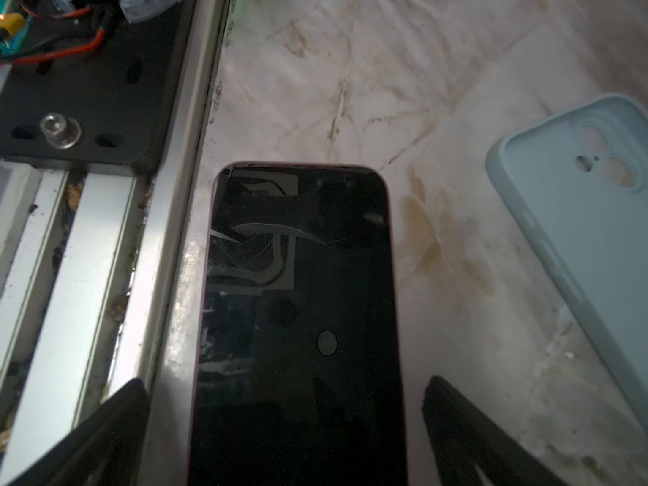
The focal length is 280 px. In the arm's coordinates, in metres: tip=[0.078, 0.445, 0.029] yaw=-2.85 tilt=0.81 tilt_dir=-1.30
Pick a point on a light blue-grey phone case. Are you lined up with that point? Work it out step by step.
Light blue-grey phone case: at (592, 178)
Spot straight below the gripper: (284, 390)
Gap right in the picture ~ 0.143 m
Gap up in the picture ~ 0.080 m
Picture right, in the arm's axes = (cos(yaw), sin(yaw)) = (cos(-2.85), sin(-2.85)) = (-0.958, -0.287)
Picture up, in the arm's axes = (-sin(yaw), cos(yaw)) = (0.287, -0.958)
Move = gap right * picture right + gap up * picture up = 0.143 * (-0.958, -0.287) + 0.080 * (0.287, -0.958) = (-0.114, -0.118) m
Target = tip + move = (0.078, 0.445) + (-0.114, -0.118) = (-0.036, 0.327) m
Distance to move = sqrt((-0.114)**2 + (-0.118)**2) = 0.164 m
Lined up (within 0.02 m)? 0.164 >= 0.02, so no
